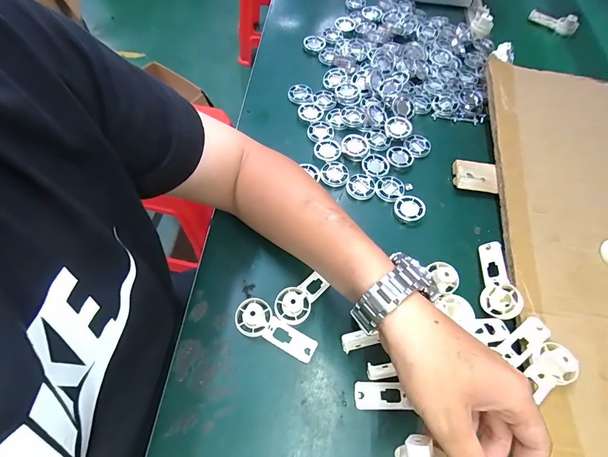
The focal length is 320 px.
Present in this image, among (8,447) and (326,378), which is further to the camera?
(326,378)

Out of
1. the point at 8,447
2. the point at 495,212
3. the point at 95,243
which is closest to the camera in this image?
the point at 8,447

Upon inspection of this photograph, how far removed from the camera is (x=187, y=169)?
11.59 inches

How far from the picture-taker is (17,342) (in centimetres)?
17.2

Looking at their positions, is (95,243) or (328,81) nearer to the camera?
(95,243)

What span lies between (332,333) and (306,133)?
0.291 meters

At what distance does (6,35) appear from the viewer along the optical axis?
0.594 feet

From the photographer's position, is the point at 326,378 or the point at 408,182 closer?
the point at 326,378

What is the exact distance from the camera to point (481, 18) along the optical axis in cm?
64.3

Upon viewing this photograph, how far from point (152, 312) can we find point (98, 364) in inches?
2.44

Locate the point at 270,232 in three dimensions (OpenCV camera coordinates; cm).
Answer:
(-3.5, 0.5, 33.9)

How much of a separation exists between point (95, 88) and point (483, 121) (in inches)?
20.61

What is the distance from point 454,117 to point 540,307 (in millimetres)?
307

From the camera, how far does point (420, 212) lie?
16.72 inches

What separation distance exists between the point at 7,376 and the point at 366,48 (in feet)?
2.011

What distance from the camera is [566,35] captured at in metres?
0.708

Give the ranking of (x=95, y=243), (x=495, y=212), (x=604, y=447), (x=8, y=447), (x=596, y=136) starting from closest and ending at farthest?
(x=8, y=447)
(x=95, y=243)
(x=604, y=447)
(x=495, y=212)
(x=596, y=136)

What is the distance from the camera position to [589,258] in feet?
1.352

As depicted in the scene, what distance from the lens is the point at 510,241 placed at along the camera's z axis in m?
0.408

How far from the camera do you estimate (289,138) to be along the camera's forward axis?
487mm

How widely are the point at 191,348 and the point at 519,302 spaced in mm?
358

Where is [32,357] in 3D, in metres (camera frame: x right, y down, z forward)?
(-0.150, 0.071, 0.179)

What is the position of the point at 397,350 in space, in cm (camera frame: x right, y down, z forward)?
(6.3, 8.2, 21.7)
